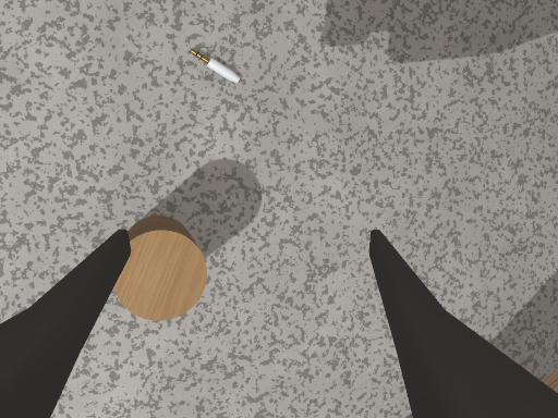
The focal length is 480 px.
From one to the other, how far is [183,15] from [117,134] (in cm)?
9.0

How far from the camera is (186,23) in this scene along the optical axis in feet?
1.05

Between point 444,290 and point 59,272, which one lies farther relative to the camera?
point 444,290

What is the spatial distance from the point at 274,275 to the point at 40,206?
162mm

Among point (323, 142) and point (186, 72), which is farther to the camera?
point (323, 142)

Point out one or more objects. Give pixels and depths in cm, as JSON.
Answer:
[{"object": "cylinder", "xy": [161, 270], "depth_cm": 25.4}, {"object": "plug", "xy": [217, 66], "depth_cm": 32.2}]

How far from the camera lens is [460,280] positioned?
1.291 ft

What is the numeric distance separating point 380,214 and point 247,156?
112 millimetres

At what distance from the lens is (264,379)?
1.170ft

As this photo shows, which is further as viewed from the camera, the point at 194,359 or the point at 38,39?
the point at 194,359

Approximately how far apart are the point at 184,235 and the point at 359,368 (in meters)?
0.20

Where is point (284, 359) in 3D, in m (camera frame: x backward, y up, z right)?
(-0.360, -0.112, 0.004)

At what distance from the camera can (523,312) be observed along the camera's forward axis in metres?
0.41

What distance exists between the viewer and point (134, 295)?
0.25 m

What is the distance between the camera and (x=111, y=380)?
328mm

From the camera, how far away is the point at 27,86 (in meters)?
0.30

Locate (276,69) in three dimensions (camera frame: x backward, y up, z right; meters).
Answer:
(-0.339, 0.098, -0.002)

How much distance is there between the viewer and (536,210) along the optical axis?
16.03 inches
